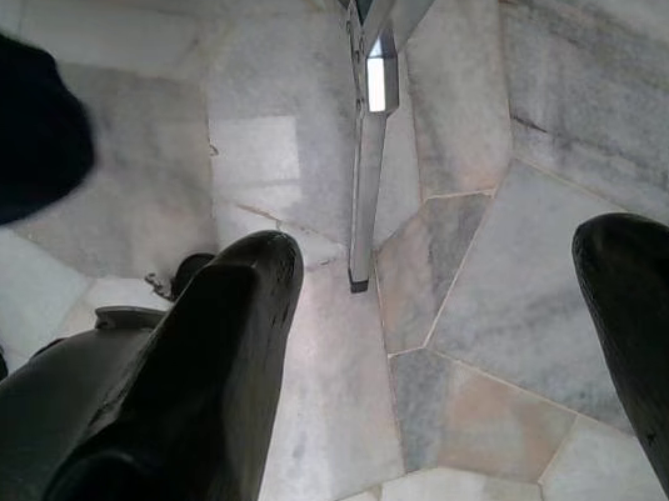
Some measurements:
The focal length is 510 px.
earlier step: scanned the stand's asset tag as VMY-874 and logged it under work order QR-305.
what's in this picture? a view of a polished stone floor with irregular tiles, a silver metal leg standing on it near the middle, and dark gripper fingers at the edges.
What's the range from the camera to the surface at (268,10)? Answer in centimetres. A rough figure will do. Approximately 61 cm.
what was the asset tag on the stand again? the asset tag was VMY-874.
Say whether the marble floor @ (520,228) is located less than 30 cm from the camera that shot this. no
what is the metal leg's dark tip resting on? the stone tile floor
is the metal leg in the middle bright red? no, it's silver
